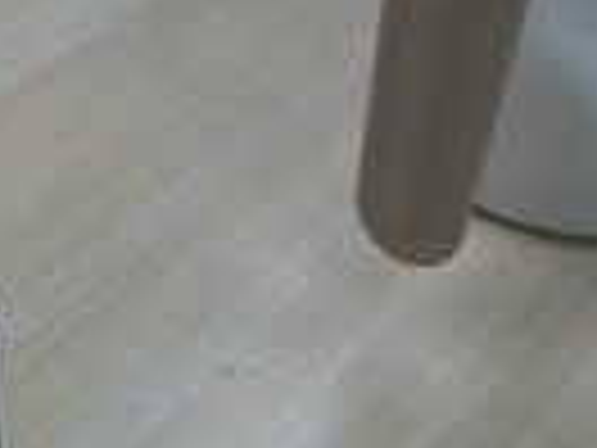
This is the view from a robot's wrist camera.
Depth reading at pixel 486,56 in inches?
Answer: 4.7 inches
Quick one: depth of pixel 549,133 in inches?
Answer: 6.5 inches
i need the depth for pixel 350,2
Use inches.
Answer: 8.9 inches
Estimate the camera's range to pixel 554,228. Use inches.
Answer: 7.0 inches
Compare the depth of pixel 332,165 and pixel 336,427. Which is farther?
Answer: pixel 332,165
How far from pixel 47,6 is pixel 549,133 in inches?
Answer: 4.6 inches
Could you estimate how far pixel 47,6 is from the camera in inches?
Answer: 8.7 inches
